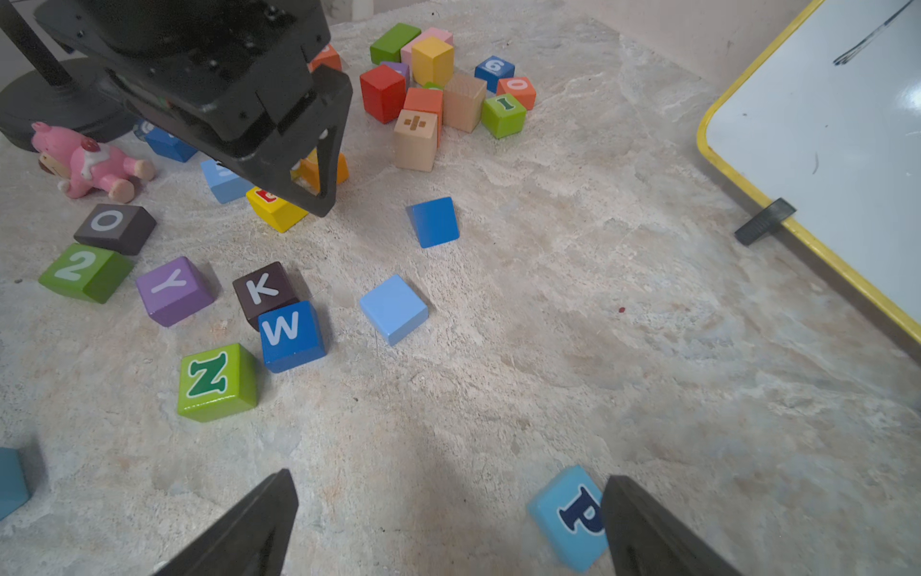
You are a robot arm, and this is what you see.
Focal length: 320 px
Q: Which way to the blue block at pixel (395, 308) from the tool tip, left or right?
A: Left
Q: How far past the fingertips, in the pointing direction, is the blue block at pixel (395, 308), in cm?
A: Approx. 11.3 centimeters
